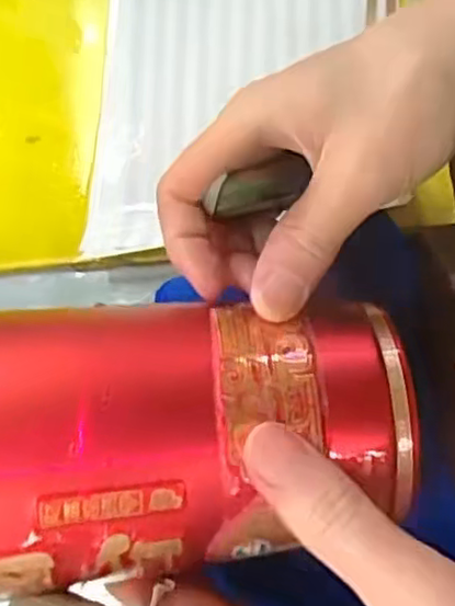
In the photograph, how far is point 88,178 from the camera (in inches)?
14.19

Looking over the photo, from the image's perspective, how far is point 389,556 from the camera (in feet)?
0.632

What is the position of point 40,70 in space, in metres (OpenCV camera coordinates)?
(-0.105, -0.130, 0.376)

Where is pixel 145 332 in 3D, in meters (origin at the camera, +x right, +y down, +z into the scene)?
(-0.027, 0.008, 0.245)

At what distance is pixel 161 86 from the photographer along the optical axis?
0.363m

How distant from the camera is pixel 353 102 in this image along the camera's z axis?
209mm

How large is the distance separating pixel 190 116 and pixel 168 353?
0.550ft

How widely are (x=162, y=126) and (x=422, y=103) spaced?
185mm

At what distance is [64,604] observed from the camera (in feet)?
0.764

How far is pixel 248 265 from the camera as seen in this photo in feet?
0.867

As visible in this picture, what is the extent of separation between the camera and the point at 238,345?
22.6cm

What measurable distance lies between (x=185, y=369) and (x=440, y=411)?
0.125 m

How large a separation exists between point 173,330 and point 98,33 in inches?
8.12

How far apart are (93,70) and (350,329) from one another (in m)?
0.221

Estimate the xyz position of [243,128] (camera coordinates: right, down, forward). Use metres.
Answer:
(0.005, -0.059, 0.228)

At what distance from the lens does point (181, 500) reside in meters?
0.214

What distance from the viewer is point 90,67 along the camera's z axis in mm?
370

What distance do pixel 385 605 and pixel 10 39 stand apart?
335 millimetres
